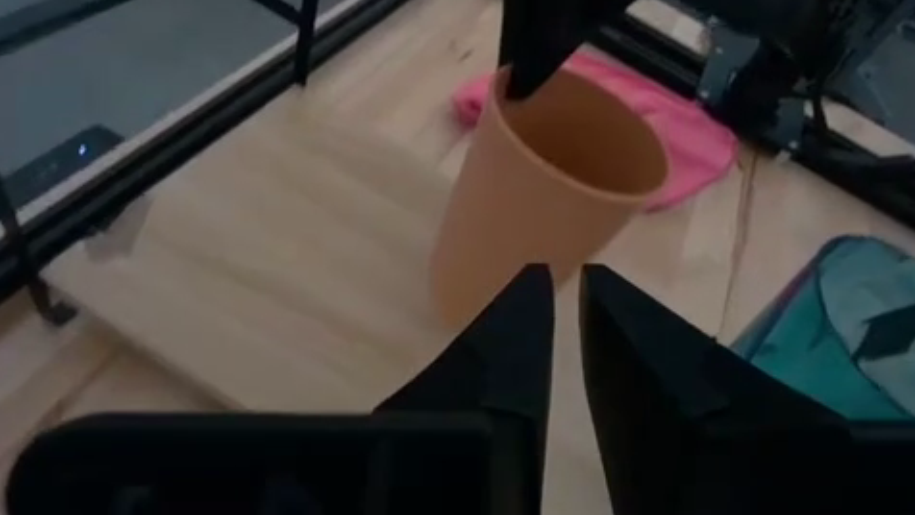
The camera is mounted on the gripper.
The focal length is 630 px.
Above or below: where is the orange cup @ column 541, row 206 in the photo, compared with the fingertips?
In the photo, the orange cup @ column 541, row 206 is above the fingertips.

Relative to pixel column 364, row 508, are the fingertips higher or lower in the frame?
The fingertips are higher in the frame.

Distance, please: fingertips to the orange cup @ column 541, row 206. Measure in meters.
0.14 m, roughly.

